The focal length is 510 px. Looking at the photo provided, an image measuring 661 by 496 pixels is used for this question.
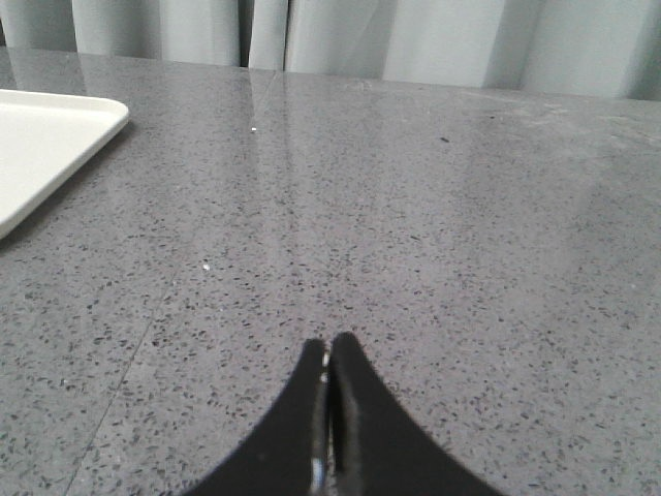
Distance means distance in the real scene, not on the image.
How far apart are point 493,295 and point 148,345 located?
161 mm

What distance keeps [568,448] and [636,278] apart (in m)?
0.136

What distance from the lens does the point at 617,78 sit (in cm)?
59.8

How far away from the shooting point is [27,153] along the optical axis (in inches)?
13.45

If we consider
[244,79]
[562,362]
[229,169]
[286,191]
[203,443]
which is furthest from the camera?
[244,79]

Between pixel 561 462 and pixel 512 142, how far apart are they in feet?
1.068

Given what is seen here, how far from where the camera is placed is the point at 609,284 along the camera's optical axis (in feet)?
0.876

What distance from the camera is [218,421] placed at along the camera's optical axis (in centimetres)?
17.6

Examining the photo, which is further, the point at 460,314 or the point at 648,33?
the point at 648,33

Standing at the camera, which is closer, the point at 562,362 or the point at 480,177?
the point at 562,362

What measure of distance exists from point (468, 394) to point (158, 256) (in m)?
0.159

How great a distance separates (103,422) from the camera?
0.566 feet

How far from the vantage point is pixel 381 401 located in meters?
0.084

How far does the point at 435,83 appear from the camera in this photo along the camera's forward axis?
2.030ft

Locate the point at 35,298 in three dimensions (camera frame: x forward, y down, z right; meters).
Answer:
(0.223, 0.027, -0.127)

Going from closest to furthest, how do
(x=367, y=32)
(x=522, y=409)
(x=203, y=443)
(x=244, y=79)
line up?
(x=203, y=443), (x=522, y=409), (x=244, y=79), (x=367, y=32)

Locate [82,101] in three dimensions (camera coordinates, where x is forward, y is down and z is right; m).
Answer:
(0.407, -0.107, -0.194)

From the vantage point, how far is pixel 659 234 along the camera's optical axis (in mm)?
319

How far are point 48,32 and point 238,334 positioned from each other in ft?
1.867

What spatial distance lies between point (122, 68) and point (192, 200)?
0.311 metres

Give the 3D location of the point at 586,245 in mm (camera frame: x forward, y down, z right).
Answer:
(300, 5, 152)

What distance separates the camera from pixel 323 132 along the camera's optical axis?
0.430 meters

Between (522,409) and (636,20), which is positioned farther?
(636,20)
